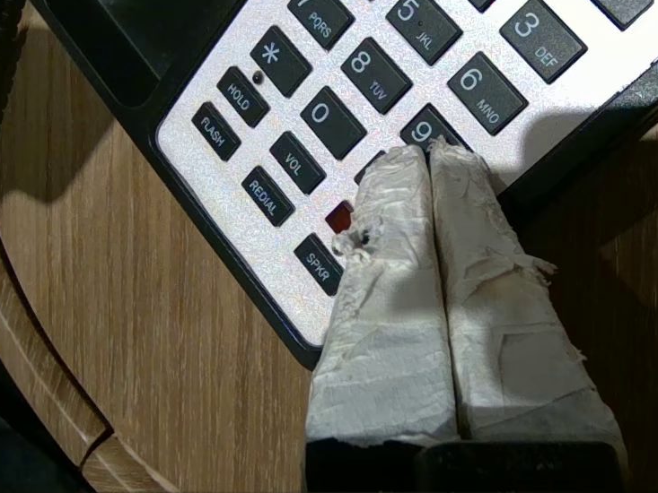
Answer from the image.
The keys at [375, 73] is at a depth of 12 cm.
